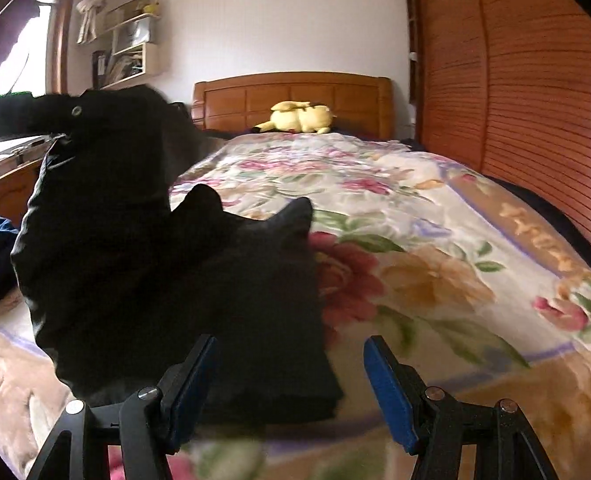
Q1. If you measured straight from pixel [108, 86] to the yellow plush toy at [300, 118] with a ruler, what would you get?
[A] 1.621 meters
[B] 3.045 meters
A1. A

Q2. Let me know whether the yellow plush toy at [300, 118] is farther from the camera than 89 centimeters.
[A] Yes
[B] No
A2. A

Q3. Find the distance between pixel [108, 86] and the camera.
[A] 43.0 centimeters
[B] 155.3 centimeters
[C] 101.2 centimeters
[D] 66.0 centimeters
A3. B

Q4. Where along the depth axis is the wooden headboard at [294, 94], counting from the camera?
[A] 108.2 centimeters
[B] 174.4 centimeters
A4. B

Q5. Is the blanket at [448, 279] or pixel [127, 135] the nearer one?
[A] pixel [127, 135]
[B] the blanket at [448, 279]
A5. A

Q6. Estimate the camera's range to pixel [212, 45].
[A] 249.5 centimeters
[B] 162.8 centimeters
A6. B

